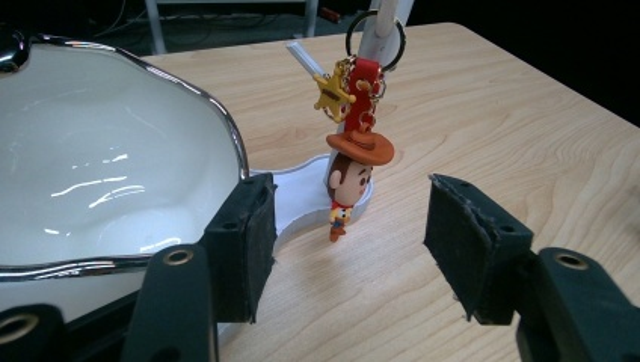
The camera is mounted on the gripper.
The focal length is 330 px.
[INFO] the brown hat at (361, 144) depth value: 7in
